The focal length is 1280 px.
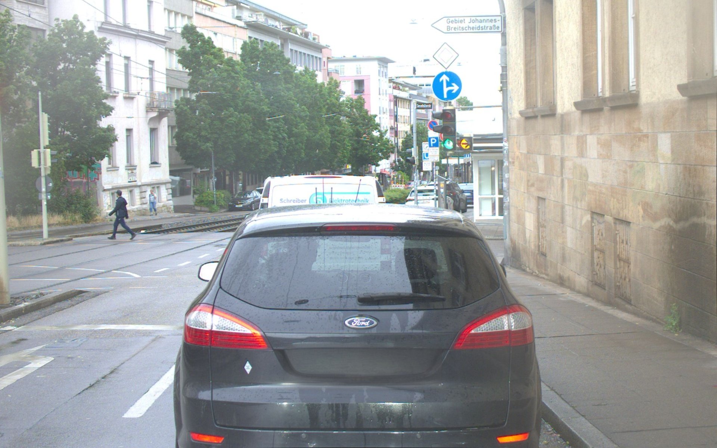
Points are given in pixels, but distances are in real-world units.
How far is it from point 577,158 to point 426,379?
13.3m

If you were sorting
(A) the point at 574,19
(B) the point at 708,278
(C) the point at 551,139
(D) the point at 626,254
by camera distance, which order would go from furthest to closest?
(C) the point at 551,139, (A) the point at 574,19, (D) the point at 626,254, (B) the point at 708,278

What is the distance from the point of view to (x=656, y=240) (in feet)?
45.2

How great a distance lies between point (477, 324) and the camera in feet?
18.4

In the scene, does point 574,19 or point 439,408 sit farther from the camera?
point 574,19

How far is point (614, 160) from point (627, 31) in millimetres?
1629

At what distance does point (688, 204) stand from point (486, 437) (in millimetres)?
7433

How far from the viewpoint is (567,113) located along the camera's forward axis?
62.2 ft

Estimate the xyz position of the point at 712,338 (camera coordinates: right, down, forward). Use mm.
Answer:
(3239, 1069, 11626)

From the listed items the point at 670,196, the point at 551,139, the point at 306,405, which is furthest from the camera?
the point at 551,139

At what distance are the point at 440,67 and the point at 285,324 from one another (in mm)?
19474

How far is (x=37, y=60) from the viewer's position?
54.6 m

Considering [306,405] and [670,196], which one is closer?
[306,405]

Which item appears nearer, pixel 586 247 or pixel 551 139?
pixel 586 247

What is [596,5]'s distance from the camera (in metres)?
16.9

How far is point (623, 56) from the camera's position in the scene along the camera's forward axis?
1513 centimetres

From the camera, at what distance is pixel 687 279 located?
41.1ft

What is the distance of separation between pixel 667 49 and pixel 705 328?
9.85 ft

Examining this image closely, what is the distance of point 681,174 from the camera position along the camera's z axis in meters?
12.7

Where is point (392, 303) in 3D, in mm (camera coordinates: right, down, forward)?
(158, 365, 5579)

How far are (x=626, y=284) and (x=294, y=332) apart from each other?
1043 centimetres

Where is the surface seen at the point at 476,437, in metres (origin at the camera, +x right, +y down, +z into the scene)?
(0.52, 0.94, 5.53)

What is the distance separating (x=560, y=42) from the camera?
20321mm
